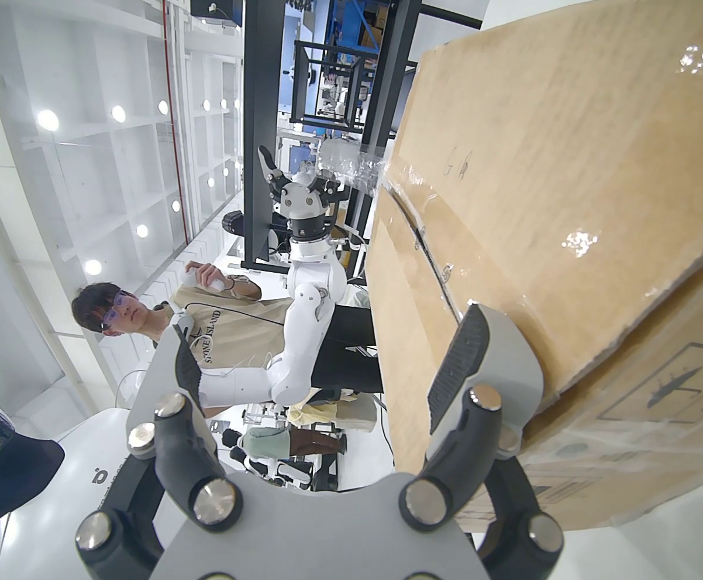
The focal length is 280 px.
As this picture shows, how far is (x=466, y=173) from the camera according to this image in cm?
15.3

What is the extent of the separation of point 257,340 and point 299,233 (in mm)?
483

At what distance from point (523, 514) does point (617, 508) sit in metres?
0.159

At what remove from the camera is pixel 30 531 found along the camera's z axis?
0.267 metres

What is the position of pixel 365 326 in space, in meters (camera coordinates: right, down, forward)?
(0.037, 0.128, 0.923)

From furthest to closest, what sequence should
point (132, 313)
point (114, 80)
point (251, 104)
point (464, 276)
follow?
point (114, 80) > point (132, 313) > point (251, 104) > point (464, 276)

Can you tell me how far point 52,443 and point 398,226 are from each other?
56.5cm

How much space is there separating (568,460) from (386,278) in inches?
7.42

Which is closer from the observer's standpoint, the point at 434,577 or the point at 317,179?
the point at 434,577

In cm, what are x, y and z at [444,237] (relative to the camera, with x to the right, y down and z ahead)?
(5.2, -2.9, 16.7)

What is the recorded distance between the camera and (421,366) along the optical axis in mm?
174

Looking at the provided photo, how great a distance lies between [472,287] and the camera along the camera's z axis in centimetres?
13.2

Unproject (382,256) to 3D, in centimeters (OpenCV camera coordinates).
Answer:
(2.9, -3.2, 29.8)

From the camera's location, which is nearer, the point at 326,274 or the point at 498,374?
the point at 498,374

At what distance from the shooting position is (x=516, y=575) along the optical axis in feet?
0.190

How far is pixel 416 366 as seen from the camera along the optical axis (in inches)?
7.11

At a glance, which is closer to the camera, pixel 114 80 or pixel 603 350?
pixel 603 350

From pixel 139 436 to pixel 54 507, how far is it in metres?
0.453

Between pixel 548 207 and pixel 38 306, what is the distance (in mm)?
2904

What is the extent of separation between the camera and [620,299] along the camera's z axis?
0.229 feet

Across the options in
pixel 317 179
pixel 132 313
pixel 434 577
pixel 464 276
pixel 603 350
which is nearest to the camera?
pixel 434 577

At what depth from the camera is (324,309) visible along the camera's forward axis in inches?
21.32

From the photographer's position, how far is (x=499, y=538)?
0.068m
